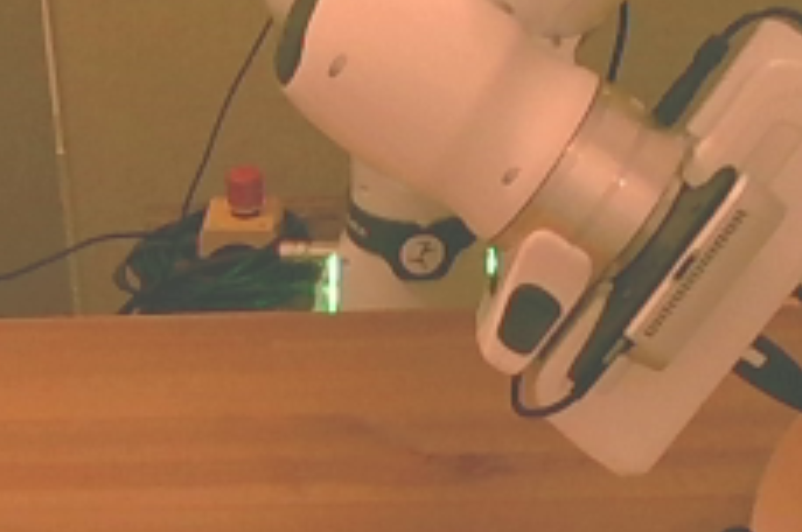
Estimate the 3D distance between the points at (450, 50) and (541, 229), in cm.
8.5
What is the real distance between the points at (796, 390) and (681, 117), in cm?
13.5
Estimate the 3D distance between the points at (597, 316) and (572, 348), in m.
0.018
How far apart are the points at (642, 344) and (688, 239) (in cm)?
5.0
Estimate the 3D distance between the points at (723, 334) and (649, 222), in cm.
6.6
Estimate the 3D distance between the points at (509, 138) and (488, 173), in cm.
1.7
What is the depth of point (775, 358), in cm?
62.7
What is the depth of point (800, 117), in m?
0.588
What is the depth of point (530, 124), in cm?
58.4
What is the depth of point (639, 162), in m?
0.584
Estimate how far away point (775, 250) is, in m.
0.606
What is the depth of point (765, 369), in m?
0.629
